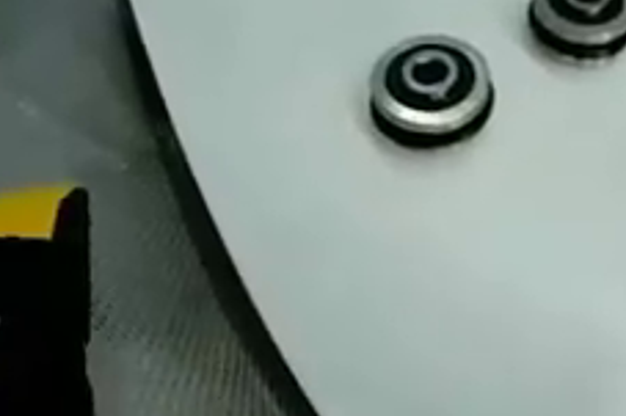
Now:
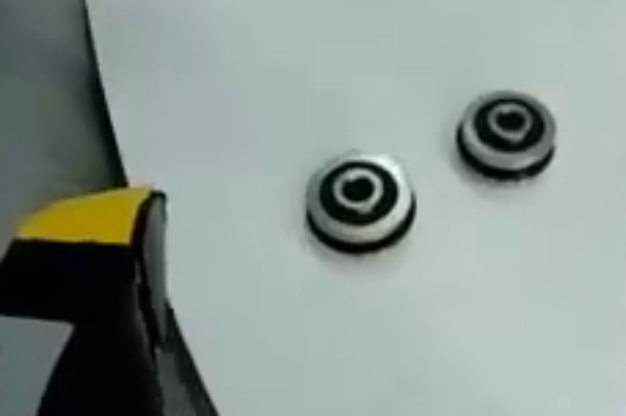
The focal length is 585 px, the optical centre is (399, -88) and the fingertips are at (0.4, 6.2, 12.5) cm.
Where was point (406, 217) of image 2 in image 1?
[484, 102]
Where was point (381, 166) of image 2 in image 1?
[455, 47]
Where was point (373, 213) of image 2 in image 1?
[447, 98]
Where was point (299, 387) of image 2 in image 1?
[370, 308]
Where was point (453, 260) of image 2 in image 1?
[531, 151]
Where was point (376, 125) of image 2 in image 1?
[437, 11]
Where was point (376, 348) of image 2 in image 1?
[458, 254]
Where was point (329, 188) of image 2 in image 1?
[397, 73]
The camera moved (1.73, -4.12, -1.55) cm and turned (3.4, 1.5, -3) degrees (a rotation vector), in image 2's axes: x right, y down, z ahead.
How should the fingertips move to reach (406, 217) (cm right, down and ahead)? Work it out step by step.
In image 1: (484, 102)
Lens distortion: too large to triangulate
Estimated depth ≈ 20.8 cm
Right of the camera ≈ 0.3 cm
Down from the camera ≈ 12.0 cm
From the fingertips = (right, down, depth) - fingertips = (0.3, 12.0, 20.8) - (0.4, 6.2, 12.5) = (-0.1, 5.8, 8.3) cm
Would closing now pinch that exact spot? no
